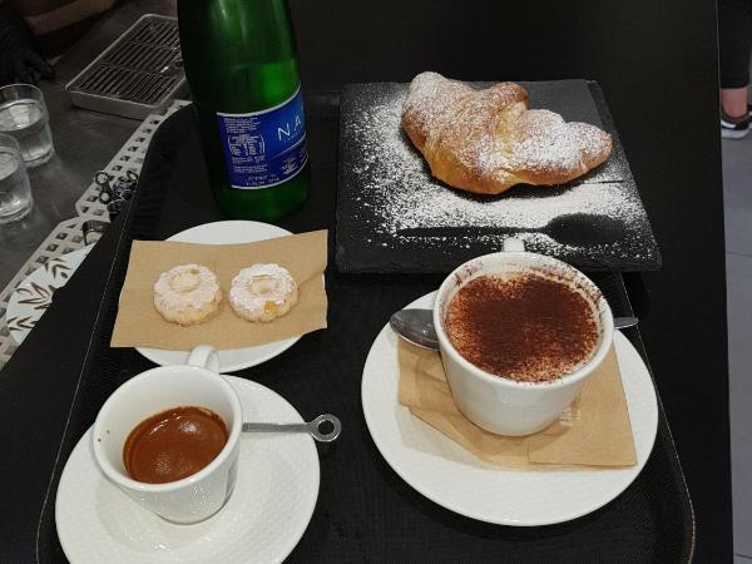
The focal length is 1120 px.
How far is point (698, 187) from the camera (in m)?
0.784
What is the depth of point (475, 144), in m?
0.748
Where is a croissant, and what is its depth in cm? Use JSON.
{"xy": [495, 135], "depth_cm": 76.6}
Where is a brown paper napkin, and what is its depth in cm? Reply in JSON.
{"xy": [542, 449], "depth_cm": 58.2}
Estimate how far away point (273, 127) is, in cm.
69.4
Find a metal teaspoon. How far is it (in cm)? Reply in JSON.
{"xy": [426, 332], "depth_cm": 62.3}
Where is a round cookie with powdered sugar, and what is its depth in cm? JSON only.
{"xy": [263, 292], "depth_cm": 65.5}
